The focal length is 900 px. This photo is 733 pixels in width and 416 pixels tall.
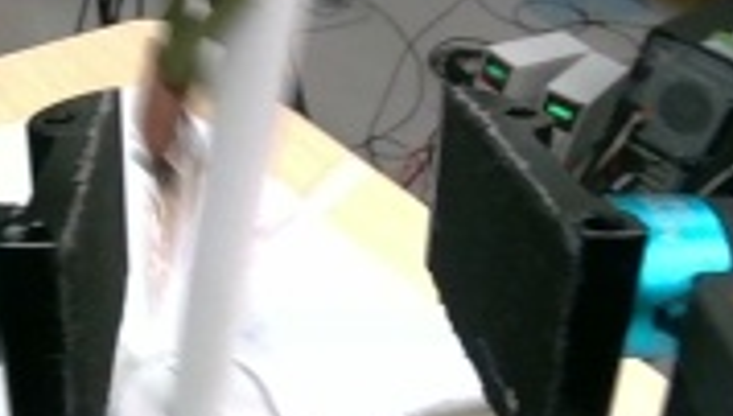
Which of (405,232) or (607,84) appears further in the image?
(607,84)

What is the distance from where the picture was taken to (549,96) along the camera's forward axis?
65.70 inches

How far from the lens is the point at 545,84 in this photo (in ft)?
5.67

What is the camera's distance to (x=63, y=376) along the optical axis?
77 mm

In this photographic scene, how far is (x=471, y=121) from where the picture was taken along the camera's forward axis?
10.4 centimetres

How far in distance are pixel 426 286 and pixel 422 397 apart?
73 millimetres

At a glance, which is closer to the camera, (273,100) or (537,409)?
(537,409)

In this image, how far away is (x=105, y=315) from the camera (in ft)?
0.29

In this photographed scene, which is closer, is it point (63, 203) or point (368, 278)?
point (63, 203)

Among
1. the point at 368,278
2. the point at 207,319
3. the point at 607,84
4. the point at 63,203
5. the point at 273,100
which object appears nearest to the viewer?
the point at 63,203

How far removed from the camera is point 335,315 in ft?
1.26

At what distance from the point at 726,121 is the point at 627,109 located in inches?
5.76

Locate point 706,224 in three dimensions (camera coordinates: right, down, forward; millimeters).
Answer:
(31, 2, 90)

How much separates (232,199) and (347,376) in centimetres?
12.6

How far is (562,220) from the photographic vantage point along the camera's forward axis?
0.274 ft

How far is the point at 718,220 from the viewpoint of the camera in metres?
0.09

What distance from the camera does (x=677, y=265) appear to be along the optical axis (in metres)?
0.09

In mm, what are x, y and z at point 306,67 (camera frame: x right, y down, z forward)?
(-130, -292, 1881)

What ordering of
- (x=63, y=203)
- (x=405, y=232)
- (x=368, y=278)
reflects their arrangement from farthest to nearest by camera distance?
(x=405, y=232)
(x=368, y=278)
(x=63, y=203)

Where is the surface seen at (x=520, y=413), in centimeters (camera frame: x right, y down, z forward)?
(1.5, 2.1, 9.3)

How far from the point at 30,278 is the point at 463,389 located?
301mm

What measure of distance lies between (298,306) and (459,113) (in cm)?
28.6

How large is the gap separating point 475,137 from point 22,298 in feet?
0.17
